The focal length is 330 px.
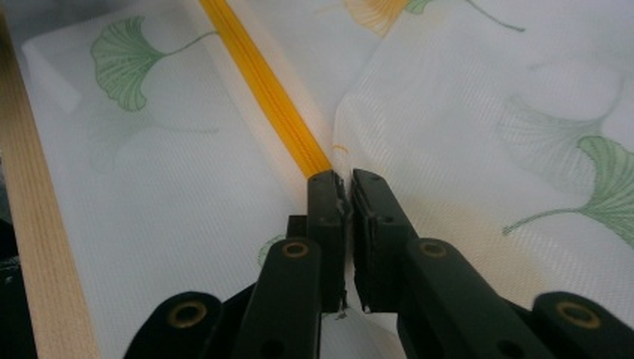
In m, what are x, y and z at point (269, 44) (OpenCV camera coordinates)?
(-0.022, -0.064, 0.153)

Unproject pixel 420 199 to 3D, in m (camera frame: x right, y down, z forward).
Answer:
(0.038, 0.007, 0.118)

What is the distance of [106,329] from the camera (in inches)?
4.22

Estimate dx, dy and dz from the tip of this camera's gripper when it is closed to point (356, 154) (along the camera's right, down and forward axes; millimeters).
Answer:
(7, -16, 15)

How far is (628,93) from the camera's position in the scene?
12.9 centimetres

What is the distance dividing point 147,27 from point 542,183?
187mm

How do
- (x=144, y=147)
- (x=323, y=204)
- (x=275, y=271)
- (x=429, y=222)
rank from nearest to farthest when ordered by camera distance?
(x=275, y=271) → (x=323, y=204) → (x=429, y=222) → (x=144, y=147)

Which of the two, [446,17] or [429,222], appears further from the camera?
[446,17]

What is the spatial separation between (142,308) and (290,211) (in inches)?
2.35

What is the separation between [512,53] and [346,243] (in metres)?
0.12

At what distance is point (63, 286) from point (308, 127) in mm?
110

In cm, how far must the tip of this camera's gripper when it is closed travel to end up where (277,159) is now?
3.2

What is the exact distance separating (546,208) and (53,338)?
0.18 meters

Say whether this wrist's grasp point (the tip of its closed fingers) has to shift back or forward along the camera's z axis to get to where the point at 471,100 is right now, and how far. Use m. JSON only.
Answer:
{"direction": "forward", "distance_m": 0.021}

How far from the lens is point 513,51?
0.466ft

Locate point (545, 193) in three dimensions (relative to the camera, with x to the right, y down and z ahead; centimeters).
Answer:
(8.1, 0.5, 11.5)

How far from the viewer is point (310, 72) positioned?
14.5 centimetres

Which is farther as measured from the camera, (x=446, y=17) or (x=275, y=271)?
(x=446, y=17)

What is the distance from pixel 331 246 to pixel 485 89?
104 millimetres

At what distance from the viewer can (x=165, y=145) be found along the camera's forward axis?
0.13 metres

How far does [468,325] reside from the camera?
50 millimetres

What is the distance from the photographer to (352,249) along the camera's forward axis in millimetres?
88

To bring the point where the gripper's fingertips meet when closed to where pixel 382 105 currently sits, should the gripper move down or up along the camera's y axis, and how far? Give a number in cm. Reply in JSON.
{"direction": "up", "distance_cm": 3.7}

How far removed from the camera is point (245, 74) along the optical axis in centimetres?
14.6

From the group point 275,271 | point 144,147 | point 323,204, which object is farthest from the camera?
point 144,147

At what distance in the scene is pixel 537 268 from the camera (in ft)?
0.34
